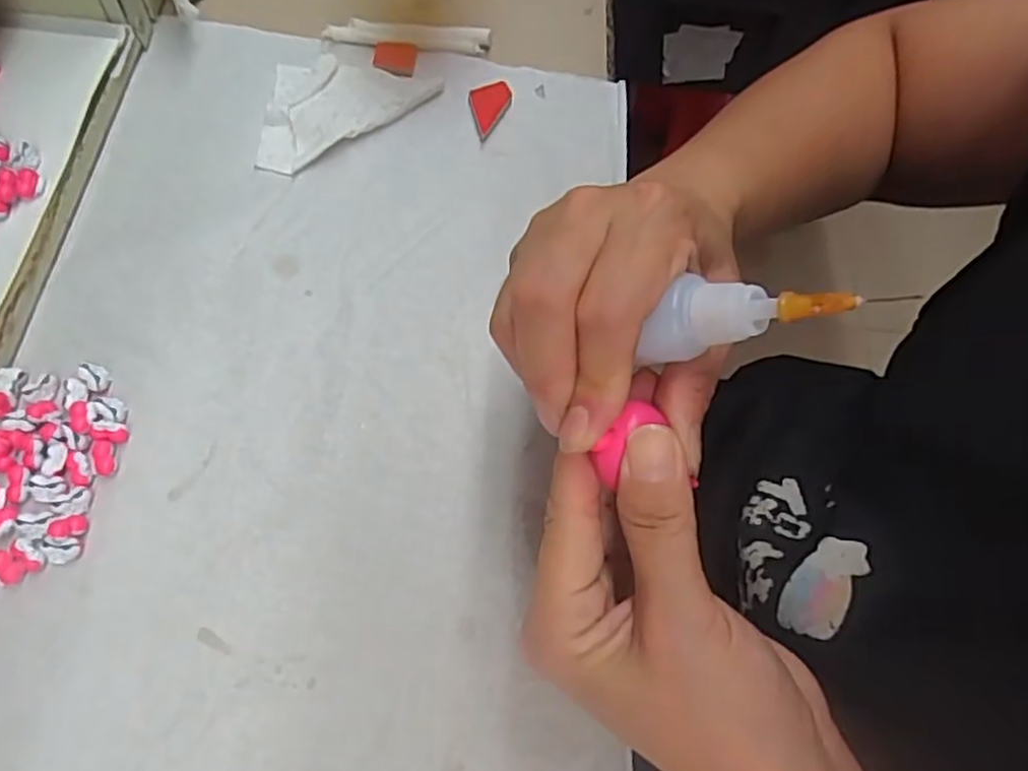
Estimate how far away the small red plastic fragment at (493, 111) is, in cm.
37.2
